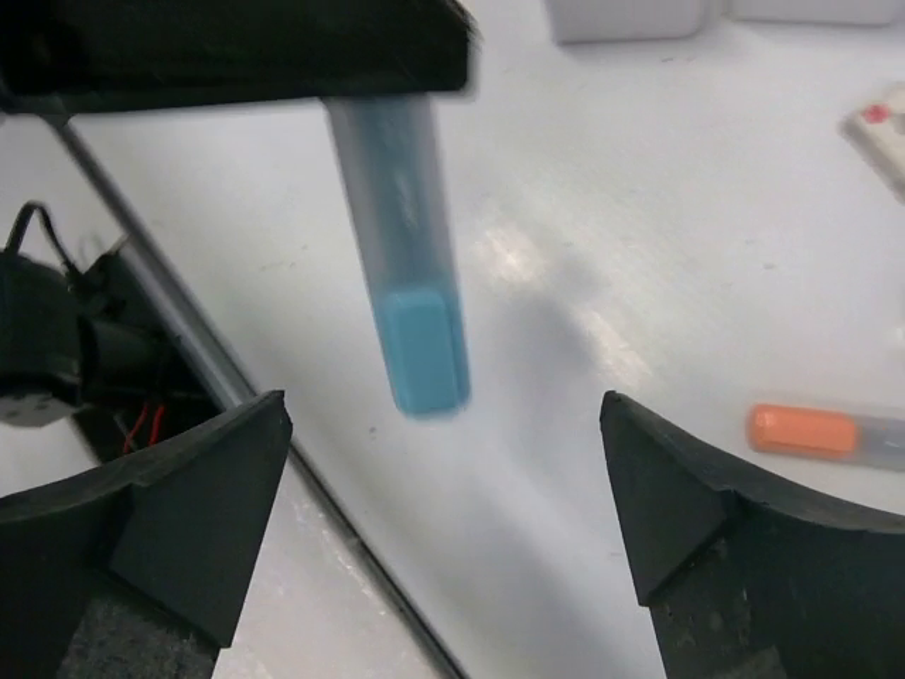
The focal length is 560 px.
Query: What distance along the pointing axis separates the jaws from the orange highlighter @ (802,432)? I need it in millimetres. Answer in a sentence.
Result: In the pointing direction, the distance still to close between the jaws and the orange highlighter @ (802,432) is 57 mm.
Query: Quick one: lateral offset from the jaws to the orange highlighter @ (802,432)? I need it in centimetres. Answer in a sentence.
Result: The arm's lateral step to align the jaws with the orange highlighter @ (802,432) is 17.1 cm to the right.
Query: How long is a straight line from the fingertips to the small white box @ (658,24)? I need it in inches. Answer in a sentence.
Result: Measured from the fingertips, the small white box @ (658,24) is 11.6 in away.
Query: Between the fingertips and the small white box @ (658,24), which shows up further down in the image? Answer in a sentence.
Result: The fingertips are further down in the image.
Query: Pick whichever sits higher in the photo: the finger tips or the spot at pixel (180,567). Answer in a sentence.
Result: In the photo, the finger tips appear higher than the spot at pixel (180,567).
